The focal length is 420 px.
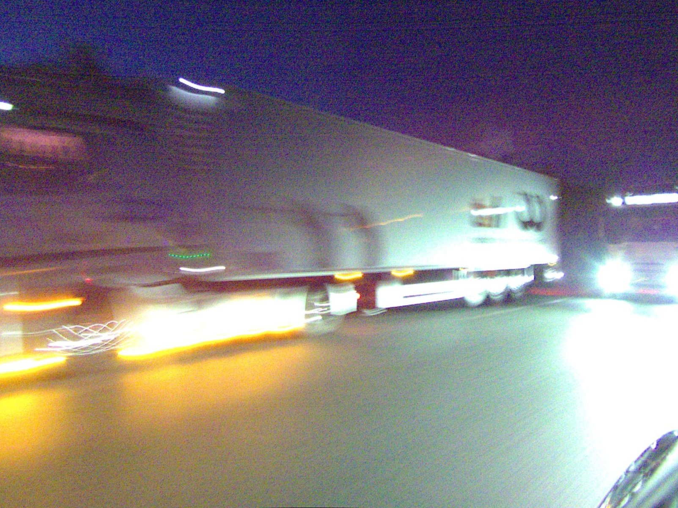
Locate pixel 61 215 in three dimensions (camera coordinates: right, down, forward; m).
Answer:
(-3.31, -0.45, 4.81)

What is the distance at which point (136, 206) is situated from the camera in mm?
5382

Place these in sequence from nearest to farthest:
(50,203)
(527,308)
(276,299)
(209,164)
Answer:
(50,203) → (209,164) → (276,299) → (527,308)

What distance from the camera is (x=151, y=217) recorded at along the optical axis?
5537mm

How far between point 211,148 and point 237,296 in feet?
7.19

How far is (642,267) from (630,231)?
3.74 ft

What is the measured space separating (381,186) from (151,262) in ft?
16.0

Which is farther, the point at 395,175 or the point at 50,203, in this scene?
the point at 395,175

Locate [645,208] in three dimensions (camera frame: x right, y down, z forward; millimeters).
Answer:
(9948, -1446, 14329)

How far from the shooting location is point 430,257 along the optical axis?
9868 millimetres

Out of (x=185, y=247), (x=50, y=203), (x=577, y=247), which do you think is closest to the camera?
(x=50, y=203)

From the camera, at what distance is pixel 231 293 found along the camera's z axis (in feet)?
20.8

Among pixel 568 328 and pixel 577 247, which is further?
pixel 577 247

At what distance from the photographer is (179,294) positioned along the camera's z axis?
18.7ft

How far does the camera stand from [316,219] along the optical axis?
745 cm

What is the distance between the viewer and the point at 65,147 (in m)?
5.75

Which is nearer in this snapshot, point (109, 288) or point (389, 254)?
point (109, 288)

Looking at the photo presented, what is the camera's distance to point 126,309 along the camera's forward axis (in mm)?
5290

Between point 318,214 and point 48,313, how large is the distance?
4298 millimetres

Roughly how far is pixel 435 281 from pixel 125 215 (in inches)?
281

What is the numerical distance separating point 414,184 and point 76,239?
6729 millimetres

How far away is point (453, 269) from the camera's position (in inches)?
456

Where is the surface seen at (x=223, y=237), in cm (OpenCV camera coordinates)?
(-183, -25, 654)
